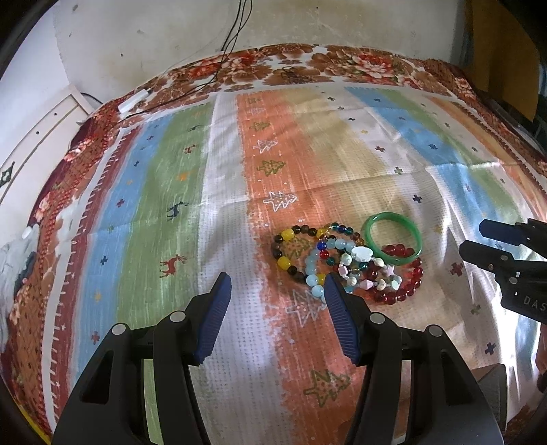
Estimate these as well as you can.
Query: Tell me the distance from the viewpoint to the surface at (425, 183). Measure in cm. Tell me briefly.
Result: Looking through the camera, the surface at (425, 183) is about 26 centimeters away.
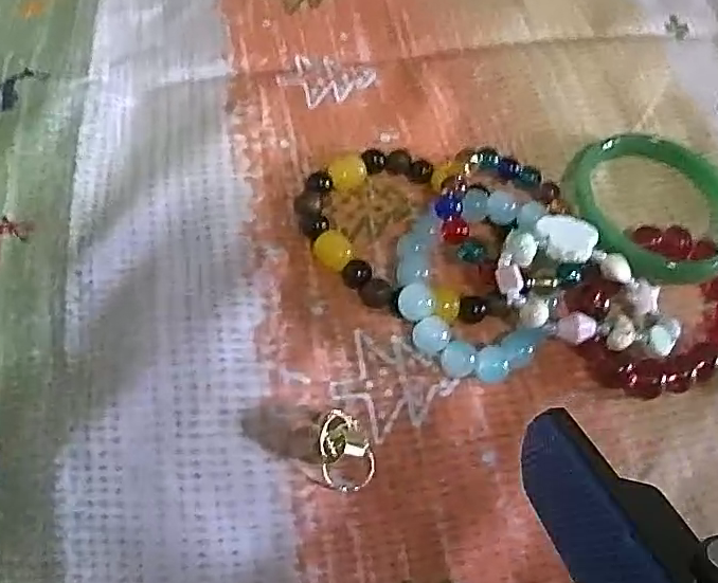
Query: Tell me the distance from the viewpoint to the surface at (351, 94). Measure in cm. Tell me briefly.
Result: Looking through the camera, the surface at (351, 94) is about 26 centimeters away.
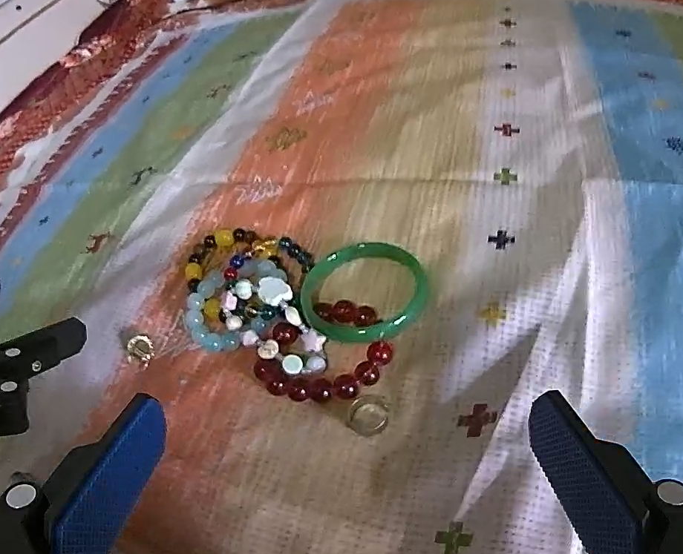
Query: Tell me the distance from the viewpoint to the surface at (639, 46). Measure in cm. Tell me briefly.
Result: Looking through the camera, the surface at (639, 46) is about 38 centimeters away.
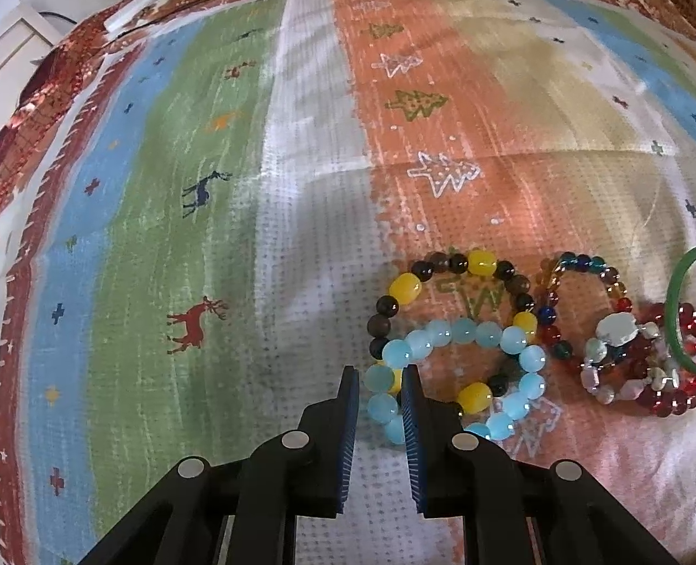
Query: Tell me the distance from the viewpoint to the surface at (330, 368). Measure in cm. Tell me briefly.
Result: Looking through the camera, the surface at (330, 368) is about 14 centimeters away.
